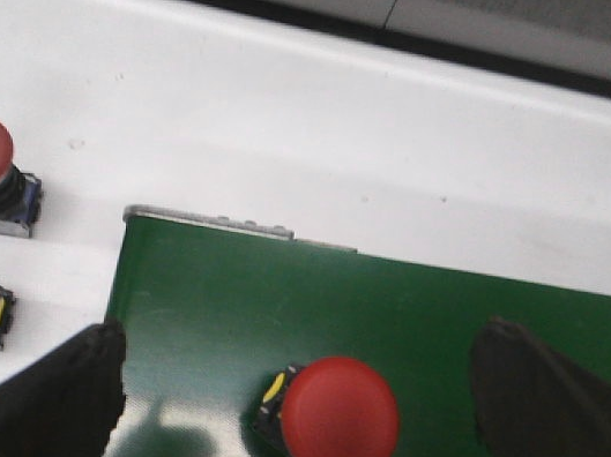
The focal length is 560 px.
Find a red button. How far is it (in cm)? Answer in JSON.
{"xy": [338, 409], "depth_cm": 17.4}
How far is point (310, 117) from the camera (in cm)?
37.5
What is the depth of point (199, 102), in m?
0.364
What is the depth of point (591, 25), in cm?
35.5
